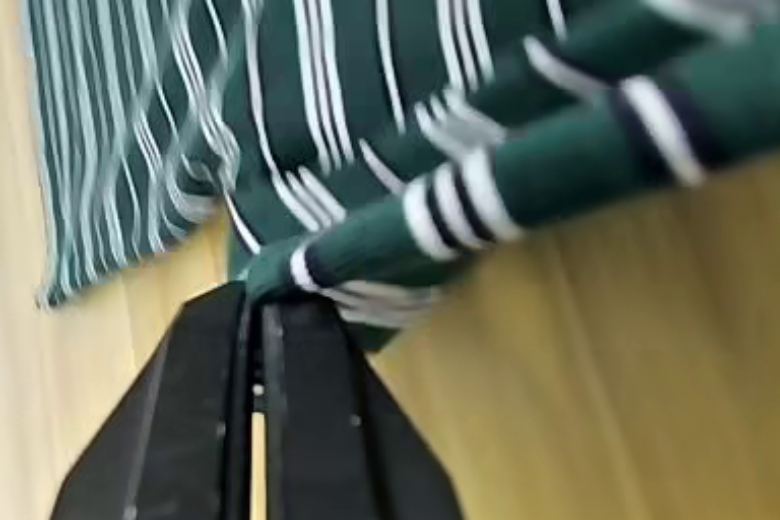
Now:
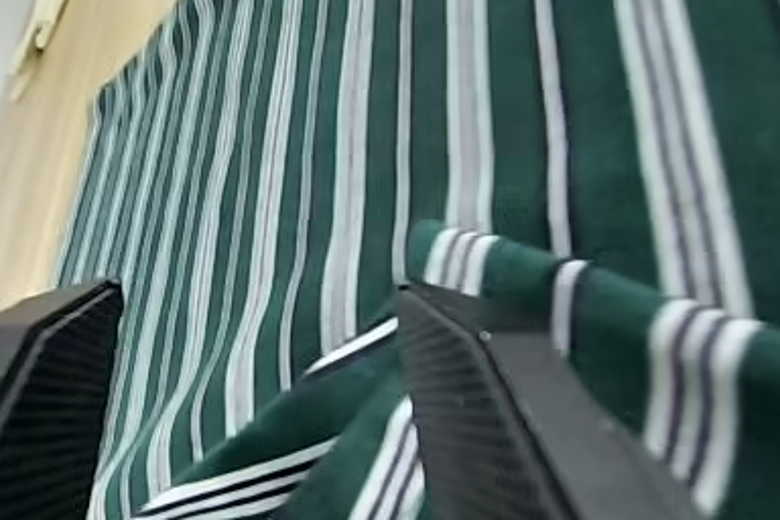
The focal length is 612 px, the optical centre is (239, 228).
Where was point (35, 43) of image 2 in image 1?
out of view
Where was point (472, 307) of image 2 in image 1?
on the gripper
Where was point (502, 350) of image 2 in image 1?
on the gripper
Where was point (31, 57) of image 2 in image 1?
out of view
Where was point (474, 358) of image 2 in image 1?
on the gripper
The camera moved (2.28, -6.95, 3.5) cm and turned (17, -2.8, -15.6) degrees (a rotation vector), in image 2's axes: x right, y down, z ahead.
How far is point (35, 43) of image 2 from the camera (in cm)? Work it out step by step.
Same point in image 1: out of view, so can't triangulate
Estimated depth ≈ 76.8 cm
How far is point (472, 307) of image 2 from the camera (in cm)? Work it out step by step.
Same point in image 1: it moves with the camera, so can't triangulate
Estimated depth ≈ 8.2 cm
